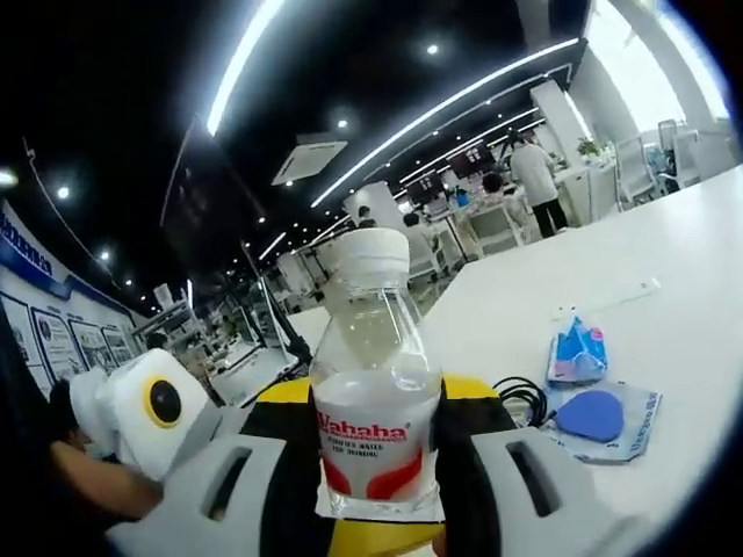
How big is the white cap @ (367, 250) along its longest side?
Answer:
Roughly 3.0 cm at its longest.
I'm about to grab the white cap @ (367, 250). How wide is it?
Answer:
Something like 1.8 cm.
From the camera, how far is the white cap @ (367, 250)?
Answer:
Approximately 9.8 cm.
